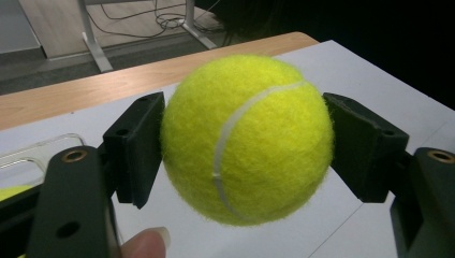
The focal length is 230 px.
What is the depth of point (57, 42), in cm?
158.4
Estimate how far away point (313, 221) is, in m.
0.250
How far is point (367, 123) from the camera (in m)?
0.081
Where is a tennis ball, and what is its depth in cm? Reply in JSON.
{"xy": [247, 132], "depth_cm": 7.5}
